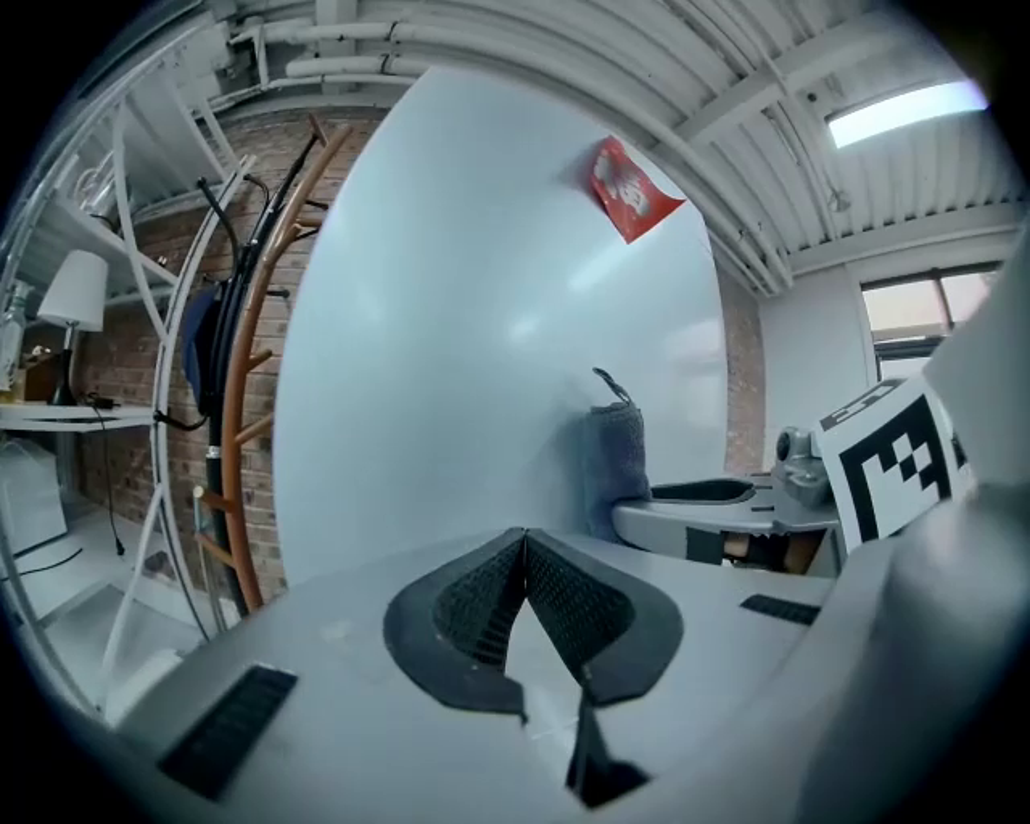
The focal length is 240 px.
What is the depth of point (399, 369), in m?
0.14
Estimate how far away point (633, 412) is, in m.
0.15
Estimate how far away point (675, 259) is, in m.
0.26
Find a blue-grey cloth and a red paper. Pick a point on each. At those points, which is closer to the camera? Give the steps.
Blue-grey cloth: pixel (613, 430), depth ≈ 15.0 cm
Red paper: pixel (634, 205), depth ≈ 21.5 cm
Depths: 15.0 < 21.5
Closer to the camera: blue-grey cloth
